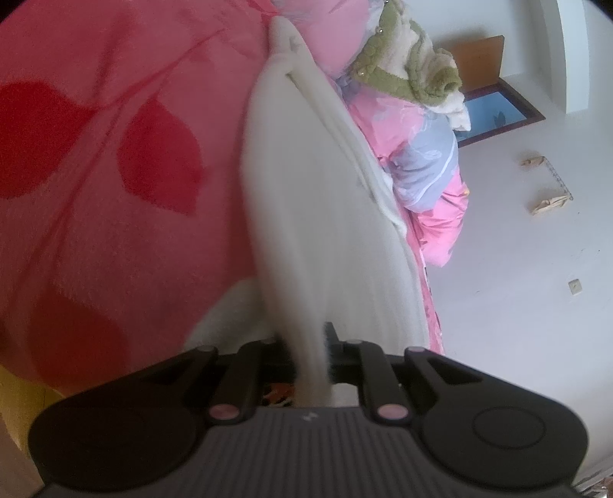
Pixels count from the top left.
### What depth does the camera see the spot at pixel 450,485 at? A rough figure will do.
The camera is 3 cm from the spot at pixel 450,485.

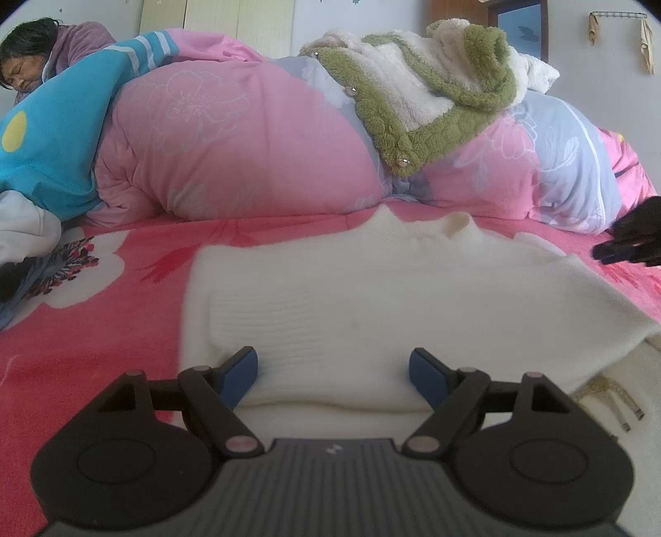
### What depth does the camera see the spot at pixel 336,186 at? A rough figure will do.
The camera is 39 cm from the spot at pixel 336,186.

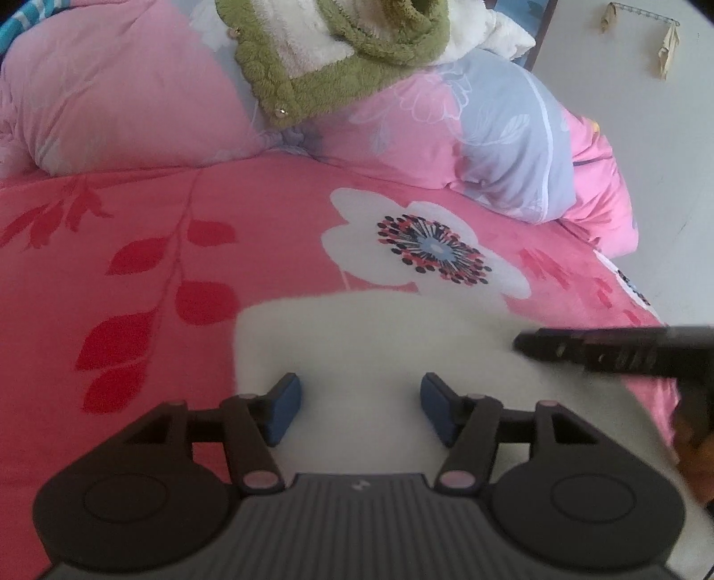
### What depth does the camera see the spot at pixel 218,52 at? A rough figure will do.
The camera is 28 cm from the spot at pixel 218,52.

